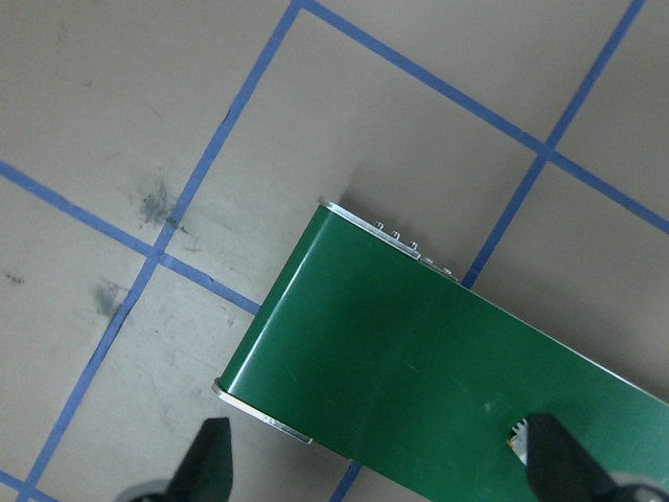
At what distance from the camera does the point at (321, 214) appear?
A) 20 inches B) 13 inches
B
how much farther is the point at (321, 142) compared to the point at (213, 445)
A) 3 inches B) 11 inches C) 6 inches
B
At what distance from the camera does the point at (295, 158) appear?
A) 33 inches B) 8 inches C) 4 inches D) 16 inches
D
Could you estimate how far the point at (200, 477) is from the camera?
A) 2 inches B) 1 inch C) 4 inches D) 3 inches
C
Check: the point at (410, 111) nearer than 30 inches to camera?
A) No B) Yes
B
